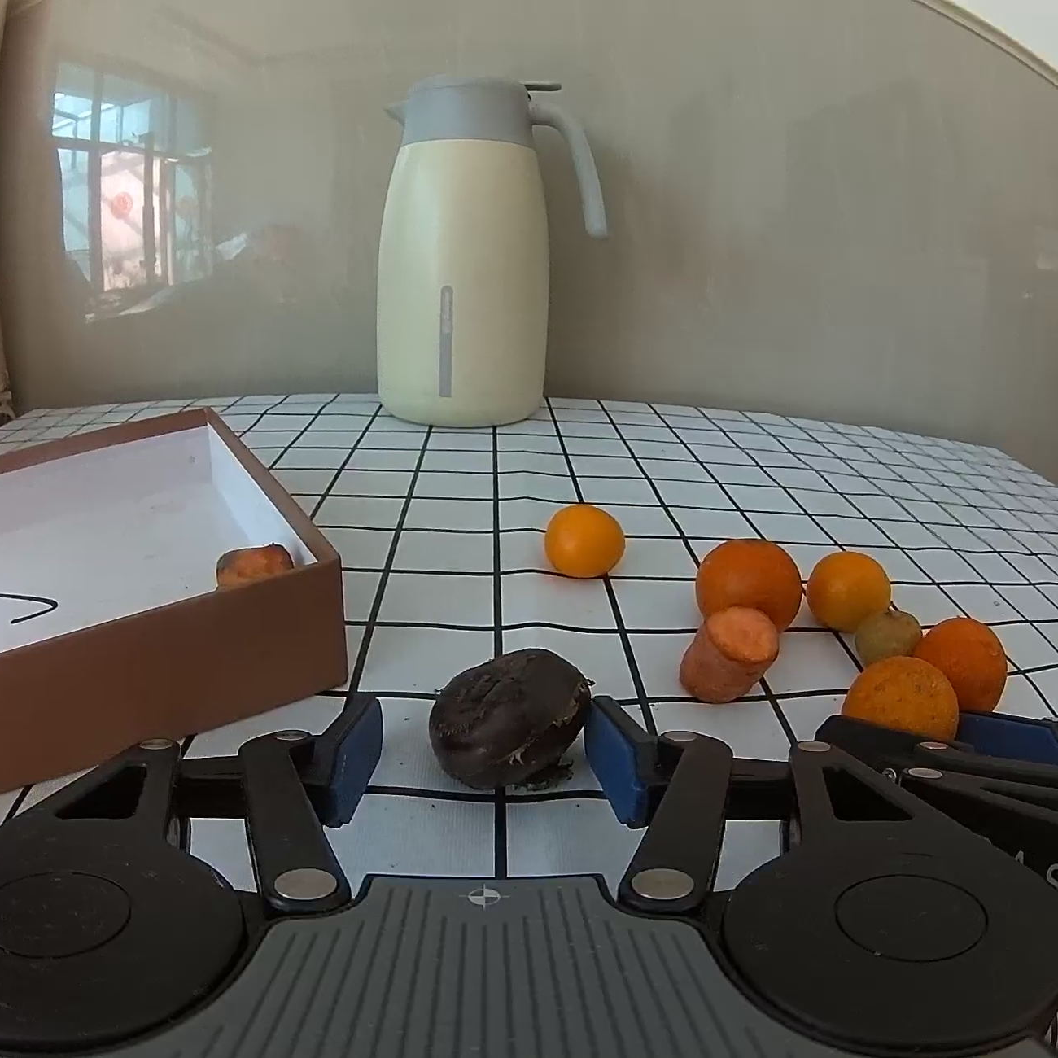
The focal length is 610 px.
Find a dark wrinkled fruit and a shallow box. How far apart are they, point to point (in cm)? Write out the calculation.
Dark wrinkled fruit: at (505, 718), depth ≈ 14.3 cm
Shallow box: at (30, 615), depth ≈ 20.7 cm
Gap in the image plane ≈ 20.0 cm
Depth gap = 20.7 − 14.3 = 6.4 cm
Distance = √(gap in the image plane² + depth gap²) = √(20.0² + 6.4²) = 21.0 cm
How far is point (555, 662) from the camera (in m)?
0.157
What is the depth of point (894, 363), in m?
0.525
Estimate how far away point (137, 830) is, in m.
0.064
